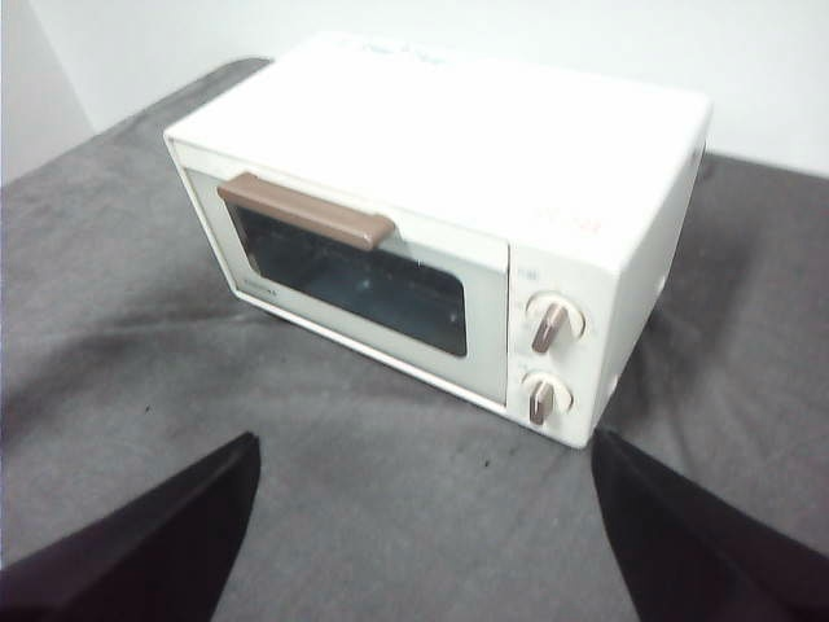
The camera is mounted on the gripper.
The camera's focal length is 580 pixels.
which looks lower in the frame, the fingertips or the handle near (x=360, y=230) the fingertips
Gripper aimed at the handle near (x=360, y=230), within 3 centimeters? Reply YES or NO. NO
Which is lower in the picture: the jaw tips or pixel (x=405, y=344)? the jaw tips
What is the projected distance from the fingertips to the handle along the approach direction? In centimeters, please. 26.3
